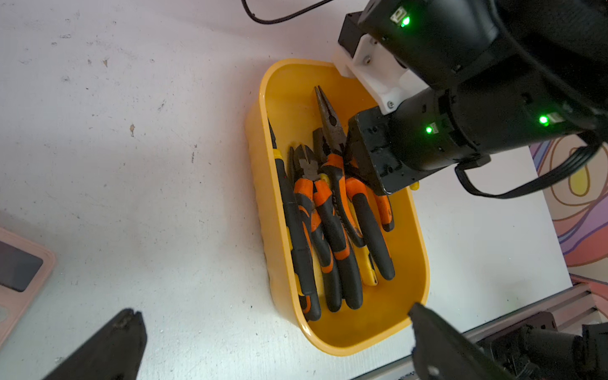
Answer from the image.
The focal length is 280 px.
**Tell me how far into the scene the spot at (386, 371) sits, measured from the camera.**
About 334 mm from the camera.

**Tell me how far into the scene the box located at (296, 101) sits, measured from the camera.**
About 325 mm from the camera.

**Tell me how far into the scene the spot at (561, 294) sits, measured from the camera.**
About 587 mm from the camera.

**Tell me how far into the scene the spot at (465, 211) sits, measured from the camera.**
About 476 mm from the camera.

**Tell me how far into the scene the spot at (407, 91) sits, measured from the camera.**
About 251 mm from the camera.

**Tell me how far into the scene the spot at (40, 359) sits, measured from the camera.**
About 177 mm from the camera.

